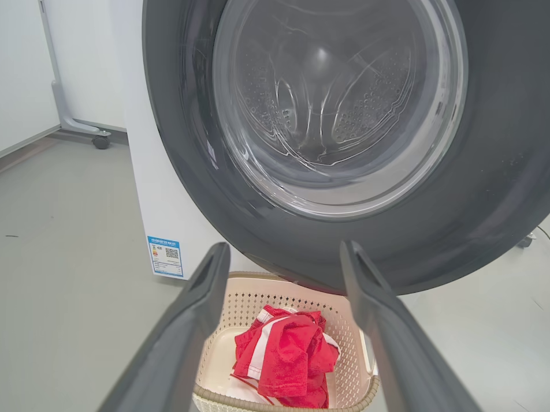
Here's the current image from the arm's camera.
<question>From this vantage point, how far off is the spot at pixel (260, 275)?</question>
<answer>Around 525 mm</answer>
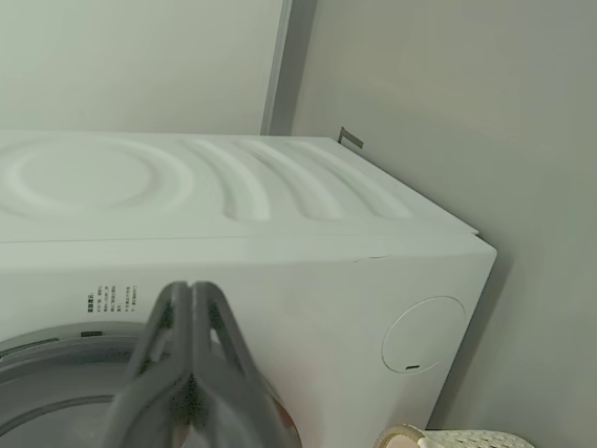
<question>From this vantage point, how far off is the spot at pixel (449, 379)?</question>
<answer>Around 717 mm</answer>
